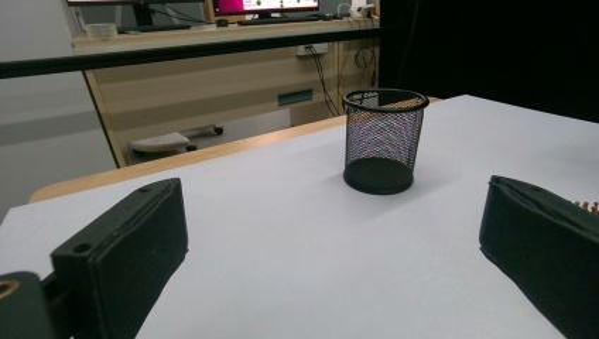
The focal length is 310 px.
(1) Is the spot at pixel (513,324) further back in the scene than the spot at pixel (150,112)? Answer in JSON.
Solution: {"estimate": false}
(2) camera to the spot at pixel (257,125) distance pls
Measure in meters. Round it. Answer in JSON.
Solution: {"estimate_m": 2.3}
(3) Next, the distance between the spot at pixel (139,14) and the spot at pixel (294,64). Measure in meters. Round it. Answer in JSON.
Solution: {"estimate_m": 0.8}
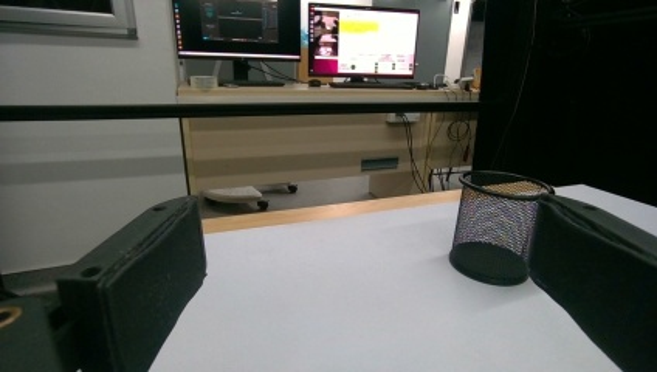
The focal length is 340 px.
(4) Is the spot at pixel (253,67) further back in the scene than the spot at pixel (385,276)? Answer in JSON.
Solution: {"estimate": true}
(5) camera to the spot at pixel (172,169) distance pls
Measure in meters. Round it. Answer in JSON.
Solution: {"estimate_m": 1.3}
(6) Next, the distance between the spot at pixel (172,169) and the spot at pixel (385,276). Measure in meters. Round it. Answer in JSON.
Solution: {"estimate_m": 1.2}
